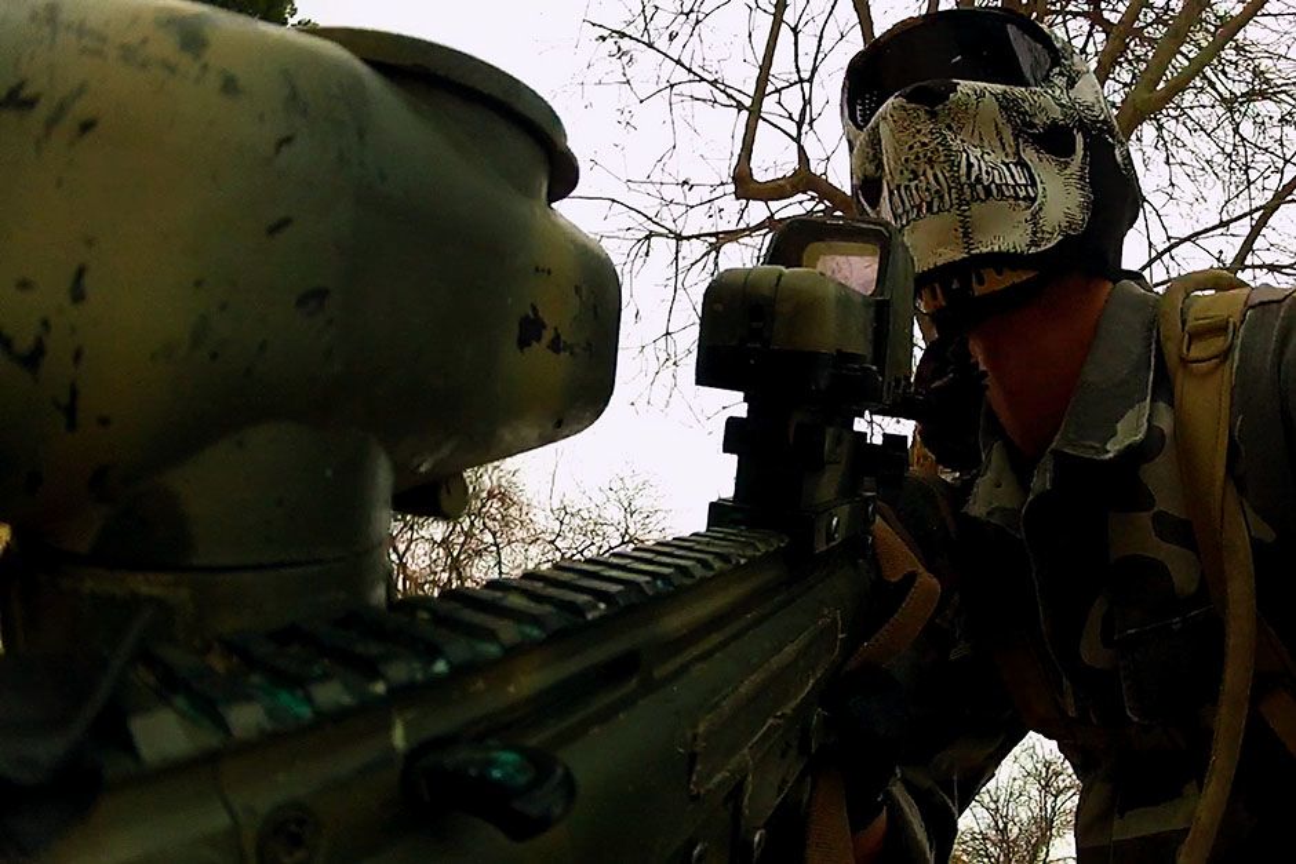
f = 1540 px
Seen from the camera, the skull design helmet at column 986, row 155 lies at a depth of 1.193 meters.
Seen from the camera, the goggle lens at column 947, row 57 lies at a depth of 1.217 meters.
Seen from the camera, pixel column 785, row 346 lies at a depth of 0.957 meters.
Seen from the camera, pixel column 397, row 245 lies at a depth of 0.659 meters.
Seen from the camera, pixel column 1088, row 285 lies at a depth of 1.203 meters.
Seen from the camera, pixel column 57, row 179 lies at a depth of 0.616 meters.
